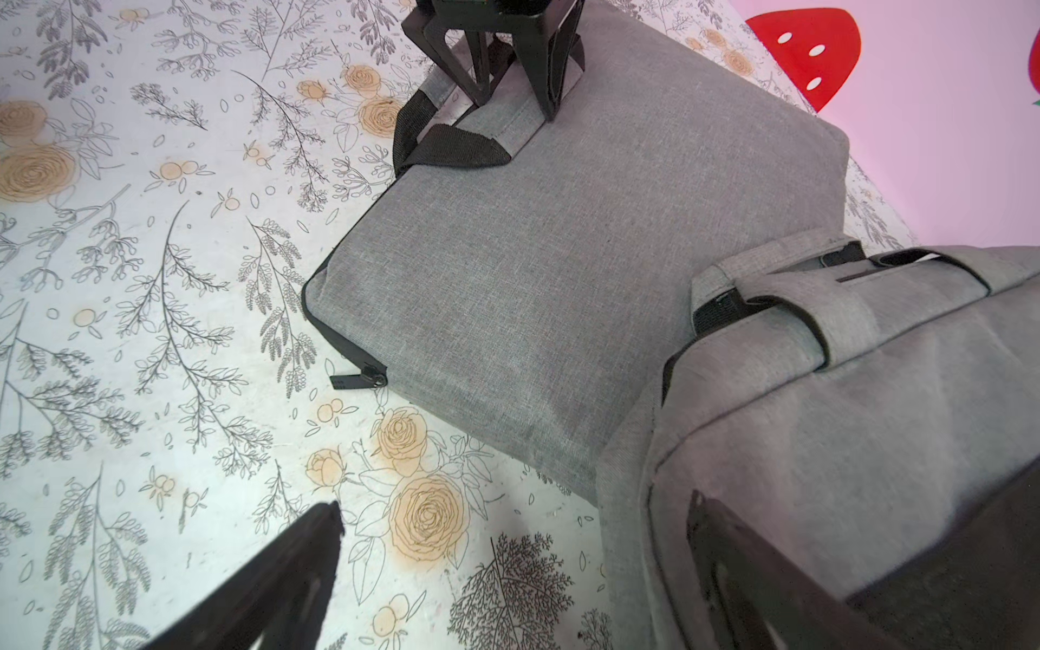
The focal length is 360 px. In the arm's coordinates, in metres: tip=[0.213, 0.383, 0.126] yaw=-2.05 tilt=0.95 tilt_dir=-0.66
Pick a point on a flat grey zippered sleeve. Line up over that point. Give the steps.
Flat grey zippered sleeve: pixel (591, 253)
Where the gripper would land: (465, 519)
Gap right in the picture: about 0.063 m
Gap up in the picture: about 0.137 m
Picture right, in the arm's axes = (cos(yaw), sin(yaw)) = (cos(-2.05), sin(-2.05)) = (-0.461, -0.887)
Picture up, in the arm's axes = (-sin(yaw), cos(yaw)) = (0.887, -0.461)
Move = gap right * picture right + gap up * picture up = 0.063 * (-0.461, -0.887) + 0.137 * (0.887, -0.461) = (0.092, -0.119) m
Target = tip + move = (0.213, 0.383) + (0.092, -0.119) = (0.305, 0.264) m
Length of the move = sqrt(0.092^2 + (-0.119)^2) = 0.150 m
Lined up before moving (within 0.02 m)? 0.150 >= 0.02, so no
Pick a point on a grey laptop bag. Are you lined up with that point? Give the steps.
Grey laptop bag: pixel (872, 450)
Where the gripper would land: (465, 519)
Gap right in the picture: about 0.134 m
Gap up in the picture: about 0.024 m
Picture right, in the arm's axes = (cos(yaw), sin(yaw)) = (cos(-2.05), sin(-2.05)) = (-0.461, -0.887)
Picture up, in the arm's axes = (-sin(yaw), cos(yaw)) = (0.887, -0.461)
Move = gap right * picture right + gap up * picture up = 0.134 * (-0.461, -0.887) + 0.024 * (0.887, -0.461) = (-0.040, -0.130) m
Target = tip + move = (0.213, 0.383) + (-0.040, -0.130) = (0.173, 0.253) m
Length of the move = sqrt((-0.040)^2 + (-0.130)^2) = 0.136 m
Lined up (within 0.02 m)? 0.136 >= 0.02, so no
